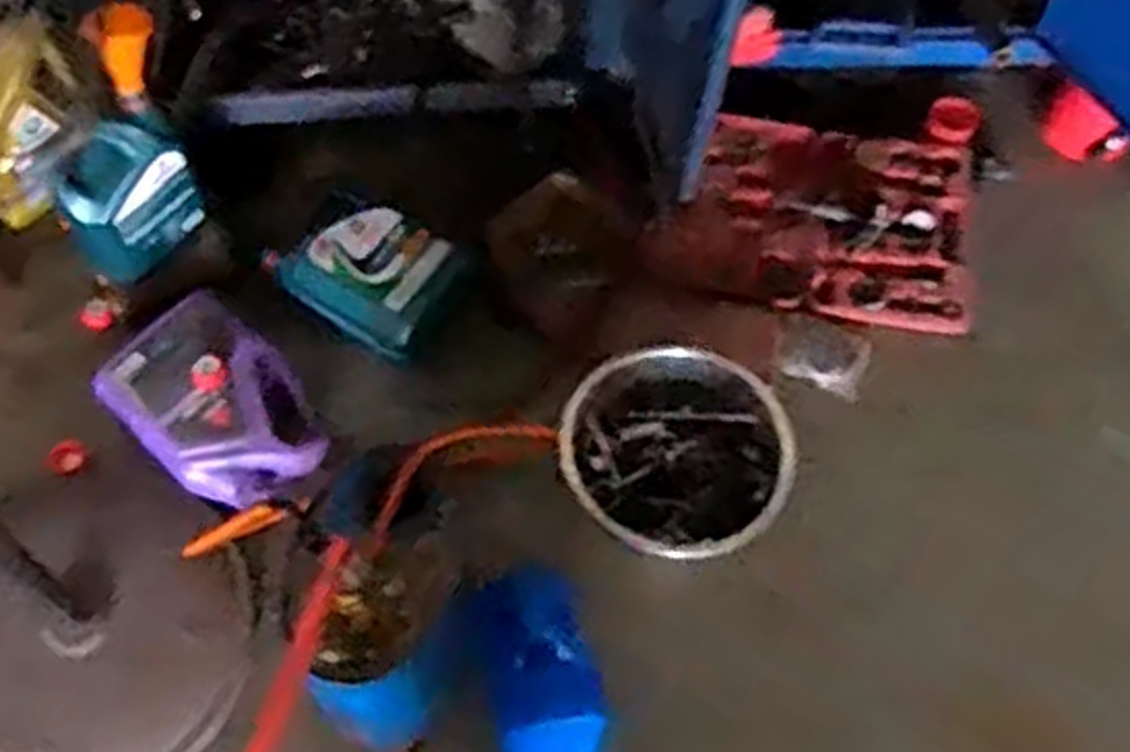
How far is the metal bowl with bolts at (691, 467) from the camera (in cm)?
145.9
